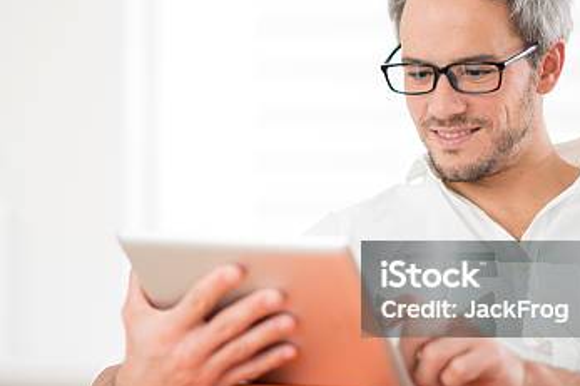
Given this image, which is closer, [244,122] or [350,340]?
[350,340]

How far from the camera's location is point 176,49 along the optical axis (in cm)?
250

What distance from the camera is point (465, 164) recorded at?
61.7 inches

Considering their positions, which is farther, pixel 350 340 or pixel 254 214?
pixel 254 214

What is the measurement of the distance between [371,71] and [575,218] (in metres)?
1.03

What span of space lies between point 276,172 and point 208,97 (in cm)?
25

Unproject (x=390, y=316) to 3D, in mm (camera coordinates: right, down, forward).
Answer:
(103, 128, 1070)

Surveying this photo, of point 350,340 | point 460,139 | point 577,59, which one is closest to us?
point 350,340

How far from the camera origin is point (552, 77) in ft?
5.59

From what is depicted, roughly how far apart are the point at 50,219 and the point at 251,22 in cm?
71

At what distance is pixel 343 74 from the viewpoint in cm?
246

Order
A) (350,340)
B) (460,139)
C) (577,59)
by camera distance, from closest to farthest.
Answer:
(350,340), (460,139), (577,59)

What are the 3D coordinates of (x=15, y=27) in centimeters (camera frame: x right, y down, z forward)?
(-70, -42, 262)

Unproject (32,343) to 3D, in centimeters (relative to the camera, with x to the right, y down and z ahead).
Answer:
(-66, 38, 262)

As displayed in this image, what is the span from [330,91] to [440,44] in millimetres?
926

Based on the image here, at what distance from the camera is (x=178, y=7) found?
98.9 inches

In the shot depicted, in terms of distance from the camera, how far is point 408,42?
1.58 metres

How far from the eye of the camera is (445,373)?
3.28 ft

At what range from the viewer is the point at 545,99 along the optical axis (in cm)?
235

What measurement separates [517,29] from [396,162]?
2.78ft

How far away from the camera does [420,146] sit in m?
2.40

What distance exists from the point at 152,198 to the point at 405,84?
1029mm

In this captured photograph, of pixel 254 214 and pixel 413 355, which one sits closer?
pixel 413 355
